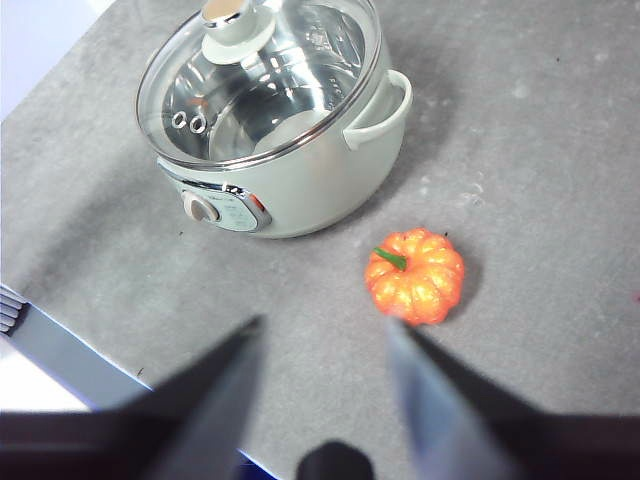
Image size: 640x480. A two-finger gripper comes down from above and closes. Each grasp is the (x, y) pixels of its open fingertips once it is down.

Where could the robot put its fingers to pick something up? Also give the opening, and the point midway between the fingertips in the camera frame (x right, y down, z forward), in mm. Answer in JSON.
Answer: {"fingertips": [[364, 291], [467, 262]], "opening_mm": 90, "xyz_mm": [74, 33, 385]}

